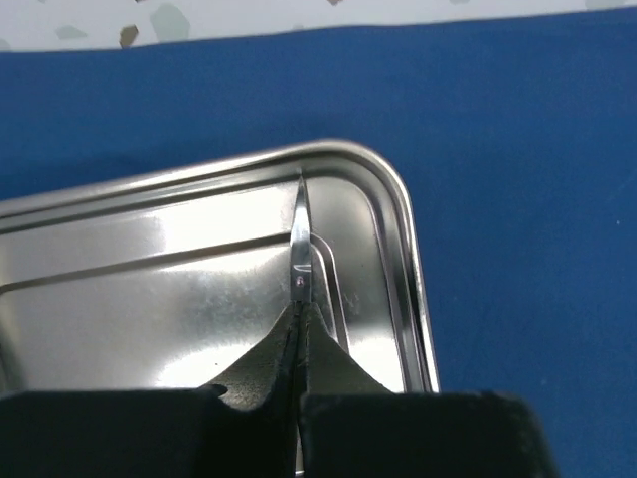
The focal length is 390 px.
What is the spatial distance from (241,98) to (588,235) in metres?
0.174

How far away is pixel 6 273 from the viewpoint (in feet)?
0.646

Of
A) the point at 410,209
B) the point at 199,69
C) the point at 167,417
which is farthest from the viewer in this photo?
the point at 199,69

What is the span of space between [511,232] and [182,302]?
16.1cm

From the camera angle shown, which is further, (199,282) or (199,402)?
(199,282)

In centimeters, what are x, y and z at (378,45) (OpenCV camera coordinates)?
(2.8, -8.8, 17.8)

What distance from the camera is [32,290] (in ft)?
0.645

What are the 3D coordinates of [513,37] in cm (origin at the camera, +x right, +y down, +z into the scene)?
(8.9, -9.2, 17.6)

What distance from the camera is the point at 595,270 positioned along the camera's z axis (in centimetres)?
18.0

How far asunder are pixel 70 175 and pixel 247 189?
0.084 m

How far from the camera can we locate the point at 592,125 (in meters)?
0.176

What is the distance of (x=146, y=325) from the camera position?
19.4cm

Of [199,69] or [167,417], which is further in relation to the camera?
[199,69]

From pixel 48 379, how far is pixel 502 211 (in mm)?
238

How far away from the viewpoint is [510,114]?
177 millimetres

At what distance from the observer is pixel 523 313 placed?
0.598 feet

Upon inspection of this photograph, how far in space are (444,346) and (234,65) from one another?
16.4cm

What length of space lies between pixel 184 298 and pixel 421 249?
0.382ft

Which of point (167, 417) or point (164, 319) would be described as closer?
point (167, 417)

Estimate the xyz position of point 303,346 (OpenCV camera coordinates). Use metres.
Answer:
(-0.004, 0.027, 0.099)

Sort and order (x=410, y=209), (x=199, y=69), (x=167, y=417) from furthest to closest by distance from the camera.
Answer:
1. (x=199, y=69)
2. (x=410, y=209)
3. (x=167, y=417)

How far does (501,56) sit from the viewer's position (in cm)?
17.6

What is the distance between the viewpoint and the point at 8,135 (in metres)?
0.186
